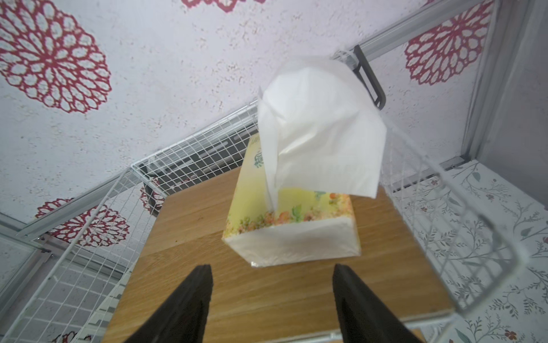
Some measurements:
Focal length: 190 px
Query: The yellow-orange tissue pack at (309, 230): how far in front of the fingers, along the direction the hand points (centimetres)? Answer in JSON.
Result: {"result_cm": 3.1}
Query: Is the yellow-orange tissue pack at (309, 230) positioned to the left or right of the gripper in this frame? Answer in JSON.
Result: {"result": "right"}
